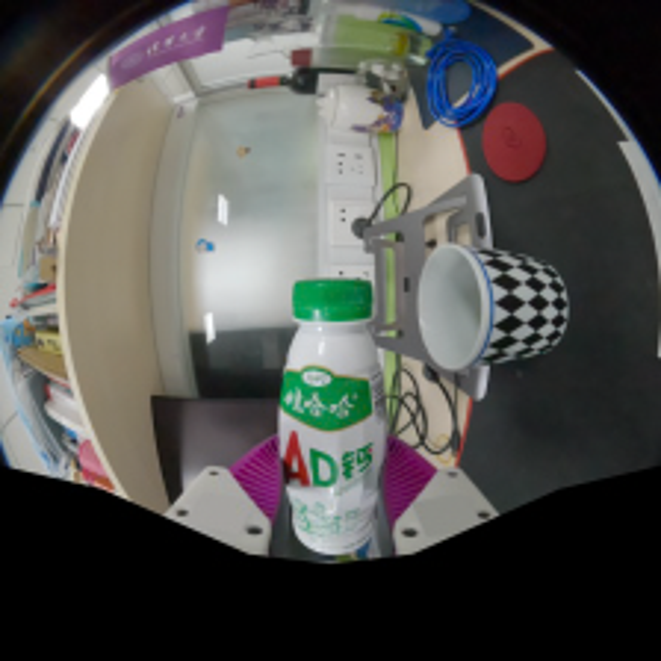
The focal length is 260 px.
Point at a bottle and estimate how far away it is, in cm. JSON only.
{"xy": [331, 420], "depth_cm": 9.3}
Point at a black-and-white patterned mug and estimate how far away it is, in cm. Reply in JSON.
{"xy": [491, 305], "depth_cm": 11.3}
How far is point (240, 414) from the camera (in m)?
0.398
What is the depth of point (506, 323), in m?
0.116
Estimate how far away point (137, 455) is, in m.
0.286
